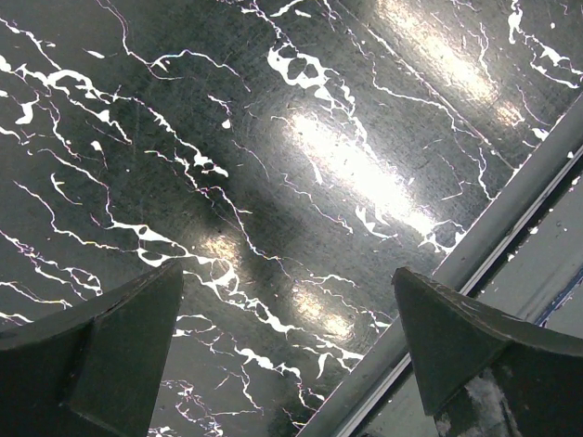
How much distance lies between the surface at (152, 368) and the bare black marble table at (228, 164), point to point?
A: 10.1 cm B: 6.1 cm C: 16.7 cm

C

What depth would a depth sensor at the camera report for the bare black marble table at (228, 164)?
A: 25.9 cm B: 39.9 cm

A

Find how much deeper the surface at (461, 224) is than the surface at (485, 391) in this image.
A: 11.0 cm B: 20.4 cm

B

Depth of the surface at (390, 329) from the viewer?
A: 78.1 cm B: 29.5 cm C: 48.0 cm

B

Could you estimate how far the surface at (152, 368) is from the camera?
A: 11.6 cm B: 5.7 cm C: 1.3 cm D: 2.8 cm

A

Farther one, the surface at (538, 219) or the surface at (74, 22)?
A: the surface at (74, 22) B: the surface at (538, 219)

B

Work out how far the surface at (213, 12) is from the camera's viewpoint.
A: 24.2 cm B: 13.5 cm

A

